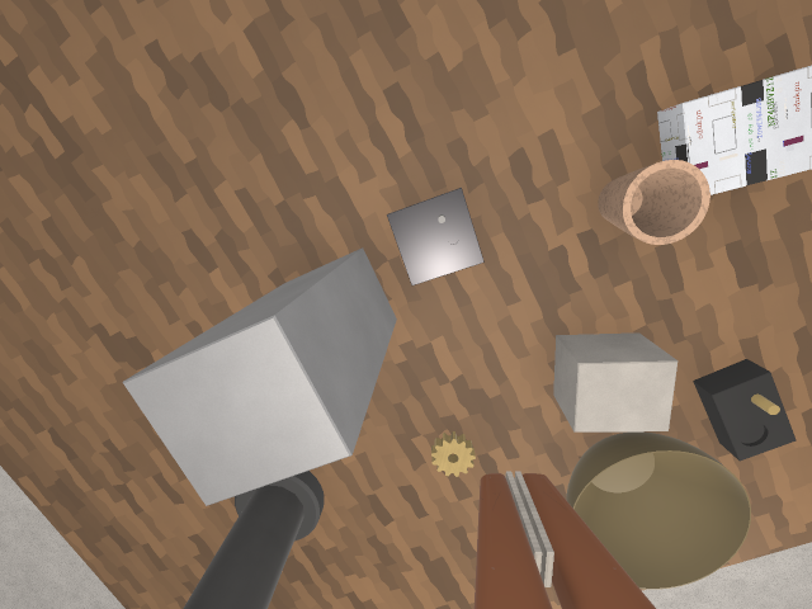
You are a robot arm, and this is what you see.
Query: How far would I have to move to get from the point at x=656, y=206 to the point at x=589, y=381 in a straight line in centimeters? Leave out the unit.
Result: 13.9
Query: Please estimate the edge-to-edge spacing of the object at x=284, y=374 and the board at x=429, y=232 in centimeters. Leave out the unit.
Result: 2.6
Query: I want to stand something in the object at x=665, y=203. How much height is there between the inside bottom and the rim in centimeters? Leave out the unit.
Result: 6.1
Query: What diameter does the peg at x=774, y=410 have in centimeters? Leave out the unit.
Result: 0.9
